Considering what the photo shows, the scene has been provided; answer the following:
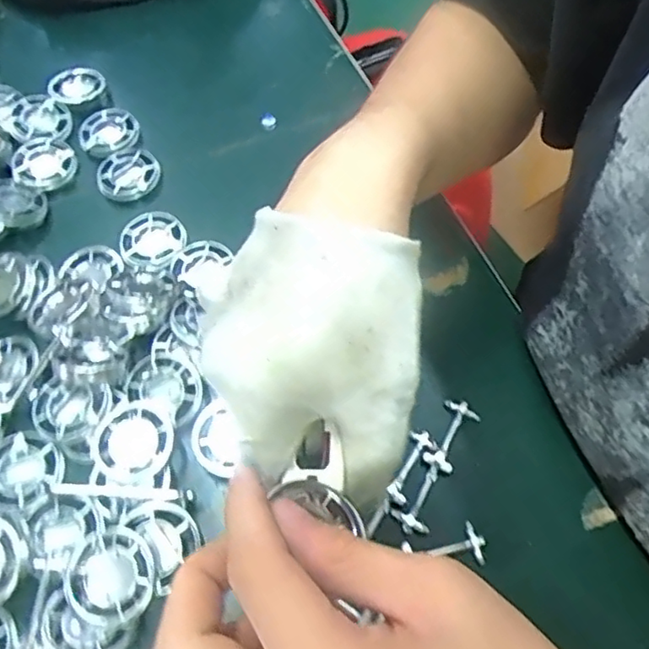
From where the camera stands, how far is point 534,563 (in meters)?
0.291

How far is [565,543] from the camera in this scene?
0.966ft

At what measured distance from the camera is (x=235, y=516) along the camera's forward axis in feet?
0.630

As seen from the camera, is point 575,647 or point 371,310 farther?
point 575,647

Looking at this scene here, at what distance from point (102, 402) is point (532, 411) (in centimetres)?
22.1

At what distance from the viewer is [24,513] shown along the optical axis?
29.9 cm

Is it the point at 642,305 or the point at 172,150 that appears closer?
the point at 642,305

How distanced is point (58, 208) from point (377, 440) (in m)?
0.280

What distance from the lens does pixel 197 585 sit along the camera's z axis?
0.192m

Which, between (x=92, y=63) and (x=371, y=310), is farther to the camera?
(x=92, y=63)

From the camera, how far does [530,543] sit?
29.4 centimetres

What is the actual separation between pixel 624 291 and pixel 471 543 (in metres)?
0.134

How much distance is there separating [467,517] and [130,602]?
156 millimetres

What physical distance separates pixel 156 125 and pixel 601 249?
31.2cm

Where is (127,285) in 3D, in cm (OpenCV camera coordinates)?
(-11.0, -2.2, 34.8)

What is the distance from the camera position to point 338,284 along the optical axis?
215 mm

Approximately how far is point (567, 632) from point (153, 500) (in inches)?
7.82

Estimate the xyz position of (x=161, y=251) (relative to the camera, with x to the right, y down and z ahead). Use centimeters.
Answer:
(-9.8, -4.4, 37.5)

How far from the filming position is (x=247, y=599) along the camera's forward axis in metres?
0.170

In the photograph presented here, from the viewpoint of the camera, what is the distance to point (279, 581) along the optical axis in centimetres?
17.4

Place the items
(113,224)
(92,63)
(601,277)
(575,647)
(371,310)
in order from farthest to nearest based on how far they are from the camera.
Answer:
(92,63)
(113,224)
(575,647)
(601,277)
(371,310)

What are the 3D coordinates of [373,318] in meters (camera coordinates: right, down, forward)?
(0.017, -0.002, 0.220)

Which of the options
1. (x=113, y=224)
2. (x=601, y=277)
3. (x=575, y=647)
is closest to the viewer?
(x=601, y=277)
